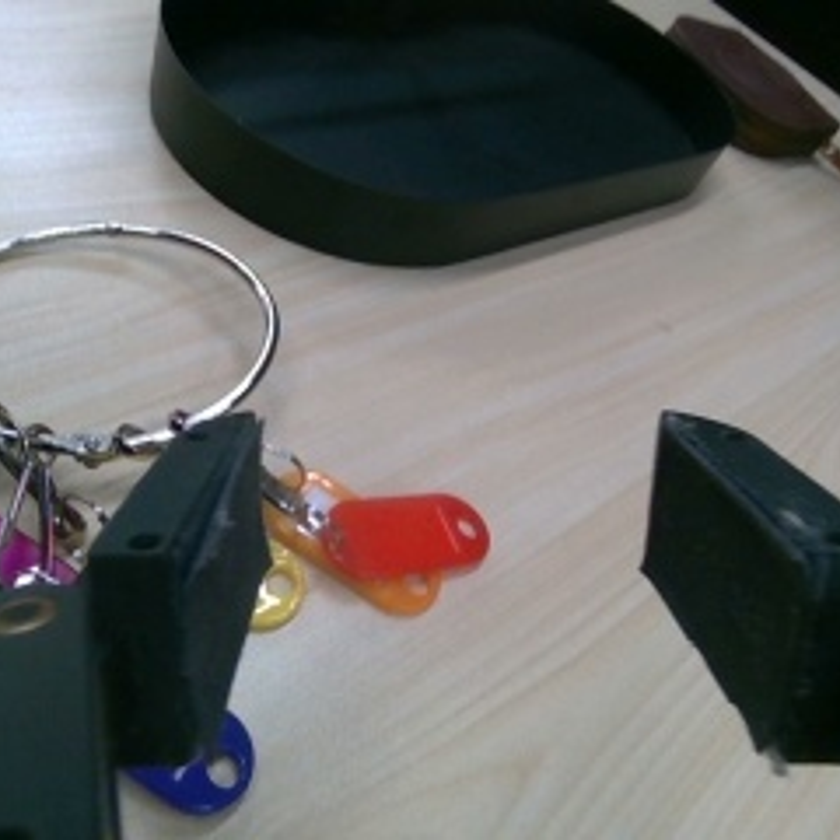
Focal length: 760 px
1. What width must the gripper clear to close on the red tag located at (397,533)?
0.7 inches
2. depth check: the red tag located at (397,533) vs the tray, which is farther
the tray
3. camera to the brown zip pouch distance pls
16.1 inches
